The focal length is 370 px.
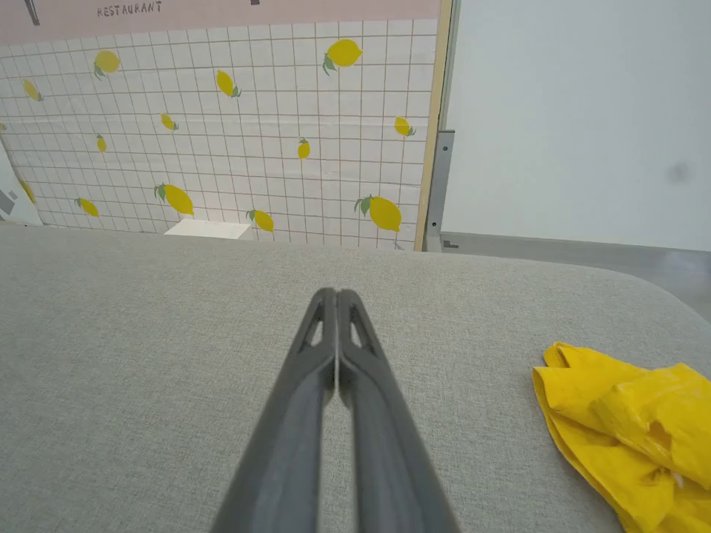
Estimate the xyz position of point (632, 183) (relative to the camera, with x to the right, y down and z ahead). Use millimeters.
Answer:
(690, -206, 961)

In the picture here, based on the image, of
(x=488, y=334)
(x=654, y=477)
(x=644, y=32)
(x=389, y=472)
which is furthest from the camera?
(x=644, y=32)

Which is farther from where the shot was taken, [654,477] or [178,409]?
[178,409]

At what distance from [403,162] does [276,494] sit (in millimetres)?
857

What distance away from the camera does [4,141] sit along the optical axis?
39.49 inches

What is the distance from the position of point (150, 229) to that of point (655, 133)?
1364 millimetres

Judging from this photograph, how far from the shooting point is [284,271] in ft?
1.296

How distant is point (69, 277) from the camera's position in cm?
37.4

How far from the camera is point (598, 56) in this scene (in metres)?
0.826

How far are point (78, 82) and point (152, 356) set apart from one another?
3.225 feet

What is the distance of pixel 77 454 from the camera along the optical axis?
211 millimetres

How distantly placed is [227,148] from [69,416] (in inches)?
31.49

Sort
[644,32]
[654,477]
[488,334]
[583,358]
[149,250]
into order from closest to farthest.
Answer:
[654,477] < [583,358] < [488,334] < [149,250] < [644,32]

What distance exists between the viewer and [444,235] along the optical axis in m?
1.111

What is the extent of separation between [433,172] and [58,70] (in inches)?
39.52

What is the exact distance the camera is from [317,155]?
0.881m

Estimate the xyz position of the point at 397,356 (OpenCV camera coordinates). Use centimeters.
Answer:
(3.2, 7.0, 29.1)

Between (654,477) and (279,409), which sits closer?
(279,409)

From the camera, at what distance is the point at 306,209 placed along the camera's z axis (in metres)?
0.959

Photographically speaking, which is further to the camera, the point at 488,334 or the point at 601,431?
the point at 488,334

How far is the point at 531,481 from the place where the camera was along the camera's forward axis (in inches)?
8.48

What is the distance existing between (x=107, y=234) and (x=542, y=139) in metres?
0.958

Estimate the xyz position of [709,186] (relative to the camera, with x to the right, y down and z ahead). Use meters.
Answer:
(0.863, -0.196, 0.936)
